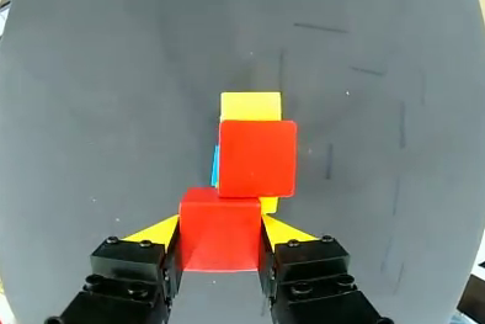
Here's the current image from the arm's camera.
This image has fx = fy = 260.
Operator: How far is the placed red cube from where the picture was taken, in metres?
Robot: 0.097 m.
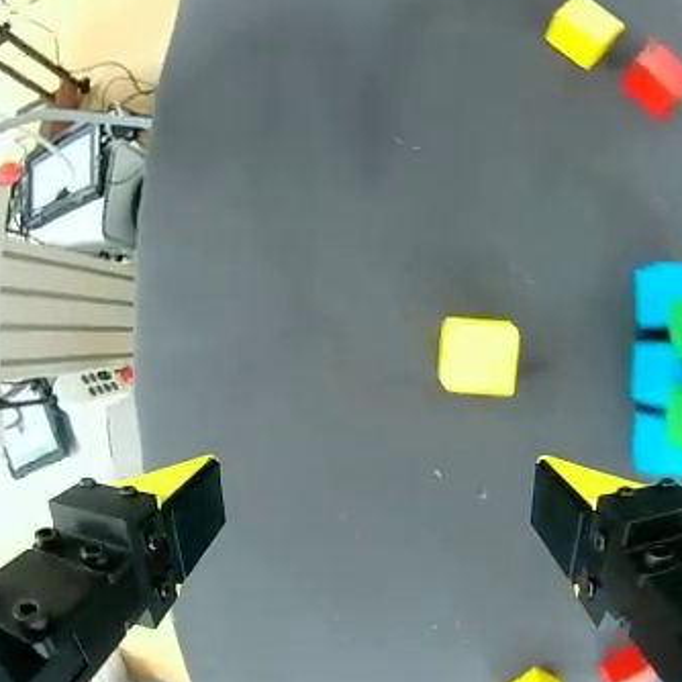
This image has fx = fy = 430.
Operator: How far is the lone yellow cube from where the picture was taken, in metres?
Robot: 0.179 m.
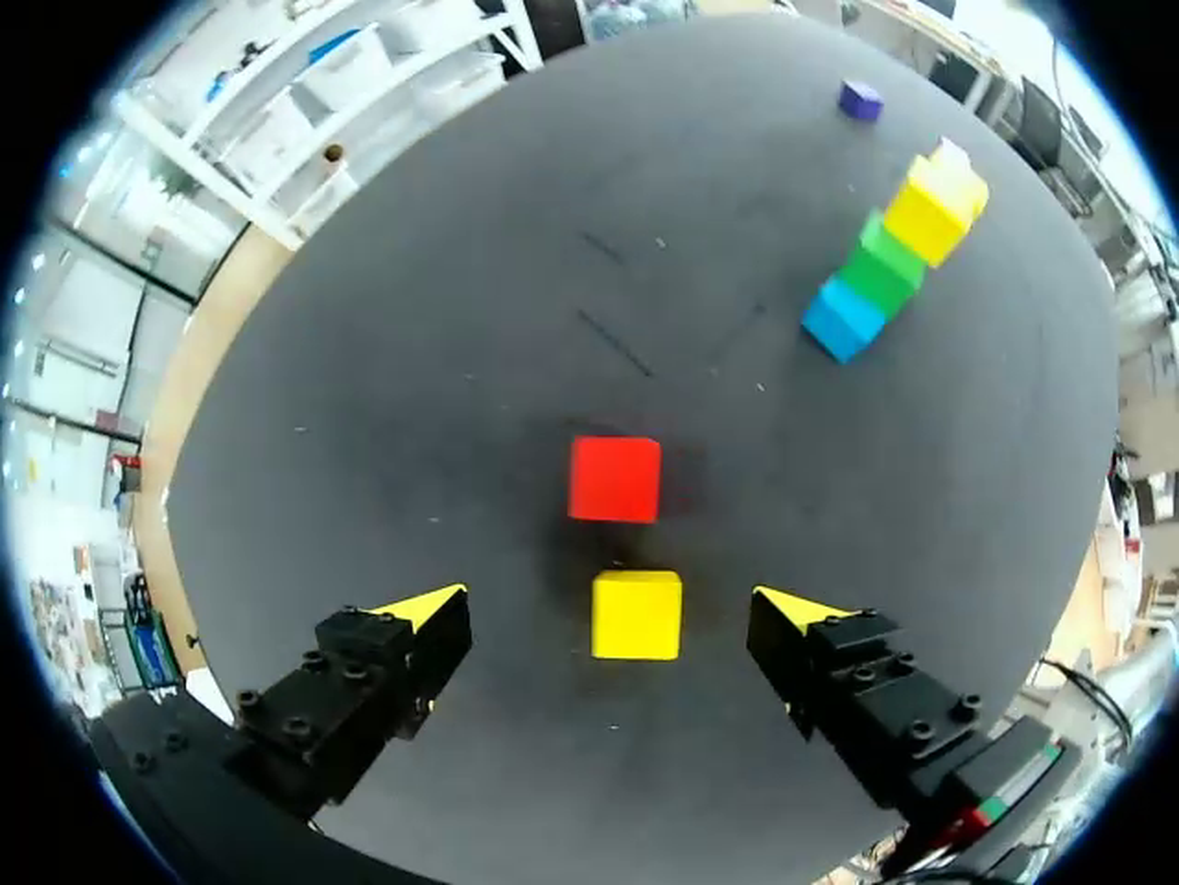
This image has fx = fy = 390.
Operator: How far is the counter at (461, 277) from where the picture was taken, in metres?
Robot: 0.199 m.
